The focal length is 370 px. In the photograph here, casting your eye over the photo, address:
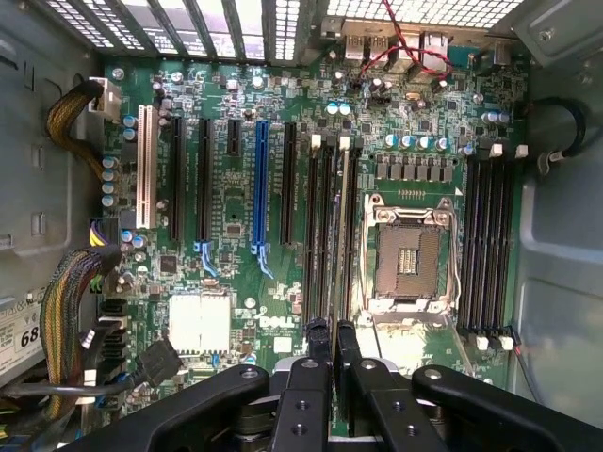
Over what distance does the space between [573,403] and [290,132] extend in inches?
10.23

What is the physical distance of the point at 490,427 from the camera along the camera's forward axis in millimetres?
87

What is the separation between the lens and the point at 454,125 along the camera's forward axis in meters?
0.29

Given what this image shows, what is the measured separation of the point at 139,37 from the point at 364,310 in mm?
245

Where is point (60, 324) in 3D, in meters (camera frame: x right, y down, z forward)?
(-0.127, 0.050, 0.194)

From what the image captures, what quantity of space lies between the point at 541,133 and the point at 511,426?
26.0cm

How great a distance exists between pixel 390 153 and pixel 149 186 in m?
0.18

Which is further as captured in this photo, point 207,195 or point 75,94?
point 207,195

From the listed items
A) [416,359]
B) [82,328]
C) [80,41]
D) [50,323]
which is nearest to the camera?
[50,323]

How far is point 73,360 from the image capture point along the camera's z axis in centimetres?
20.2

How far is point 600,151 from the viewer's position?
0.23 metres

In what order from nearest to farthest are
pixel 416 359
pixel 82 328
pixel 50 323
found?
pixel 50 323 < pixel 82 328 < pixel 416 359

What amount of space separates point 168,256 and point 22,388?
4.52 inches

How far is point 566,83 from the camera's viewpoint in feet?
0.82

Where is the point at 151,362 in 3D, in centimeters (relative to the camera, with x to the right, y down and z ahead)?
(-9.2, 8.1, 22.6)

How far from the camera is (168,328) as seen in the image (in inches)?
11.00

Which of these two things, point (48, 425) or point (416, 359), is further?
point (416, 359)

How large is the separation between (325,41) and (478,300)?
229 mm

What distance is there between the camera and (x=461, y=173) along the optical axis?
288mm

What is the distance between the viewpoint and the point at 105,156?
259mm

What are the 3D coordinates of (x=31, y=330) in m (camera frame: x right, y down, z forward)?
(-0.154, 0.057, 0.210)

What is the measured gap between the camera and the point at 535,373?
0.27m

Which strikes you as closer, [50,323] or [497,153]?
[50,323]
